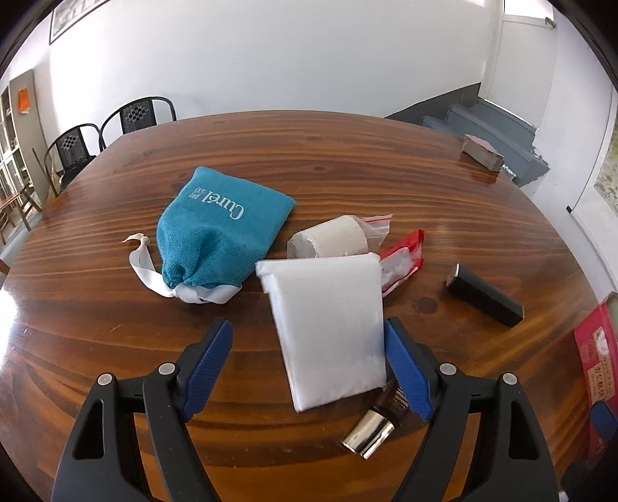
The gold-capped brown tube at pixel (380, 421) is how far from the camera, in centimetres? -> Looks like 9.1 cm.
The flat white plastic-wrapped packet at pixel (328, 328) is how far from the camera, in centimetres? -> Looks like 10.4 cm.
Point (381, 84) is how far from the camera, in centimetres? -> Looks like 129.7 cm.
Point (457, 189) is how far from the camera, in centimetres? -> Looks like 29.0 cm.
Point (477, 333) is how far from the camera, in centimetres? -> Looks like 14.1 cm.
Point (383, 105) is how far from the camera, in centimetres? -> Looks like 142.4 cm.
